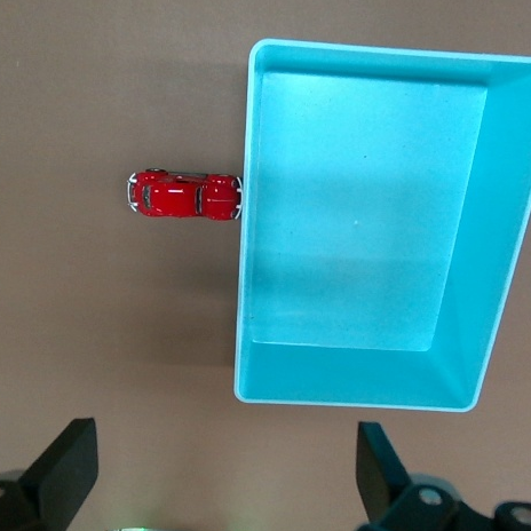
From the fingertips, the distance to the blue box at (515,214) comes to 33.5 cm.
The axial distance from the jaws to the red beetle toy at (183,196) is 27.9 cm.
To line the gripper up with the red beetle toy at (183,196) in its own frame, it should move 6.1 cm left and 10.1 cm up.
